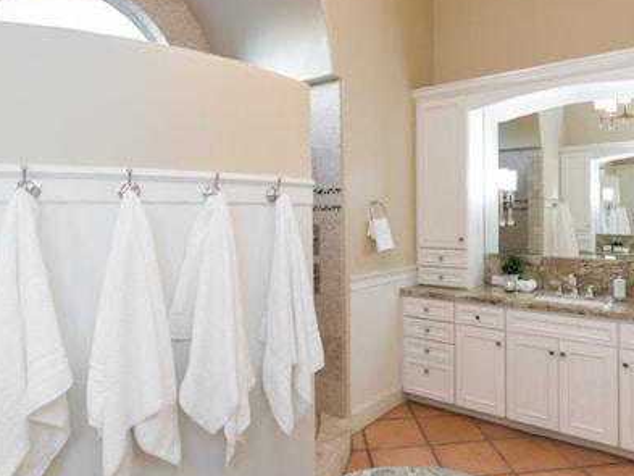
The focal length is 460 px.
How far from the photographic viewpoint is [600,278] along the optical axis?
326 centimetres

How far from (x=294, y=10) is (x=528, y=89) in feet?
5.89

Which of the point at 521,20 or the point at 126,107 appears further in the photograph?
the point at 521,20

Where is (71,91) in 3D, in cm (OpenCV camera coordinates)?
(-83, -51, 169)

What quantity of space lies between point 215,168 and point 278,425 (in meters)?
1.20

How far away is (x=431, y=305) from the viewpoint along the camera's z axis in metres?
3.58

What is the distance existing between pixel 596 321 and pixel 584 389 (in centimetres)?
45

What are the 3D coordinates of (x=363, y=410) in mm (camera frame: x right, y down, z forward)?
(365, 1261, 3419)

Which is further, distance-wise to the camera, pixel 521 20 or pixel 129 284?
pixel 521 20

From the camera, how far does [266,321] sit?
2.10 m

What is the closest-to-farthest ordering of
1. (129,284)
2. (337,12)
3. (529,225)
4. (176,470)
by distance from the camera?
(129,284), (176,470), (337,12), (529,225)

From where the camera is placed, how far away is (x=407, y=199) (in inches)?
151

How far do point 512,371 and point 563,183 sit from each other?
1654 mm

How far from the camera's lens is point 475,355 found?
3333mm

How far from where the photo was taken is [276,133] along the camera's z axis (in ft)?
7.25

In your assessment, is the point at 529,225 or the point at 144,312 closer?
the point at 144,312

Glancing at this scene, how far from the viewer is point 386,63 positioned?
140 inches

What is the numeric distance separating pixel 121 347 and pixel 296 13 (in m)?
2.49

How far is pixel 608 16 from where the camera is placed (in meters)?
3.09

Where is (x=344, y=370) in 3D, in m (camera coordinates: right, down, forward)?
(0.21, 0.93, 3.29)

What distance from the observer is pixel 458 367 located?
3.43 meters

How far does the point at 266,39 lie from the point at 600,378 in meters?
3.25

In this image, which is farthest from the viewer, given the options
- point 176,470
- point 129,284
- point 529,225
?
point 529,225
